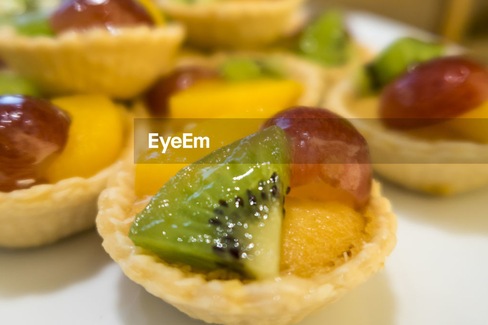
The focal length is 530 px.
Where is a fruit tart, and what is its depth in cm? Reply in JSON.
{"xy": [257, 225], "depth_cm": 10.3}
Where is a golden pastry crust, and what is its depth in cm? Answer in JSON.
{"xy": [237, 293], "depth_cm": 9.9}
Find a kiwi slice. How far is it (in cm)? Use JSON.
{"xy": [222, 209], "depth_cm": 10.4}
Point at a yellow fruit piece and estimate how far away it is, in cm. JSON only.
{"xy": [235, 99], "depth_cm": 15.6}
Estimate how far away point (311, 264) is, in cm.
10.7
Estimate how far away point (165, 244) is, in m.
0.104
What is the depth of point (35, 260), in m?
0.140
